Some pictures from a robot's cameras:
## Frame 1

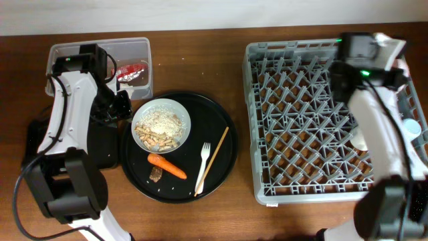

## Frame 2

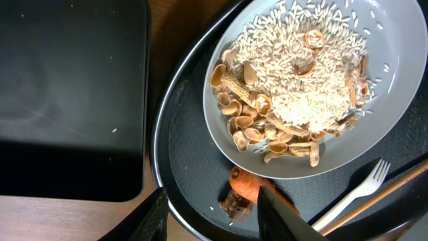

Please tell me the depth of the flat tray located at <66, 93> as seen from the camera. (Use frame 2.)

roughly 7.5 inches

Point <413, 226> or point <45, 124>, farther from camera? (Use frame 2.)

point <413, 226>

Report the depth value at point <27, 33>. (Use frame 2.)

roughly 6.5 inches

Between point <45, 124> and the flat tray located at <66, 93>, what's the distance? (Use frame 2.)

roughly 1.6 inches

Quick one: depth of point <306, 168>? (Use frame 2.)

roughly 9.2 inches

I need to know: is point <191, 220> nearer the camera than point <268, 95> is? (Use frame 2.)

no

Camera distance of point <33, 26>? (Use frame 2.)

roughly 6.4 inches

